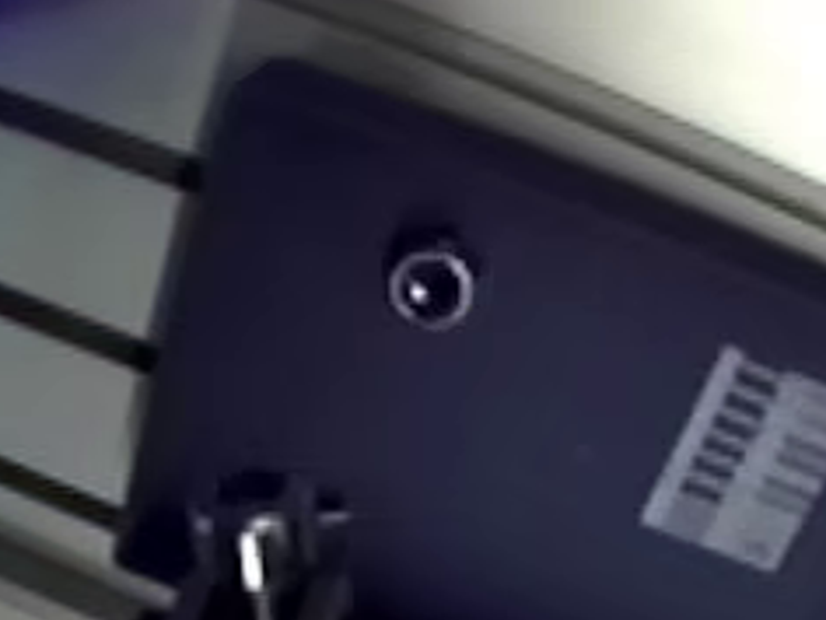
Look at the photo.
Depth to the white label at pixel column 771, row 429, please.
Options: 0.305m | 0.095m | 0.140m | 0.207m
0.305m
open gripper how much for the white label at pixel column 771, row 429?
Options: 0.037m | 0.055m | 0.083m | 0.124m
0.037m
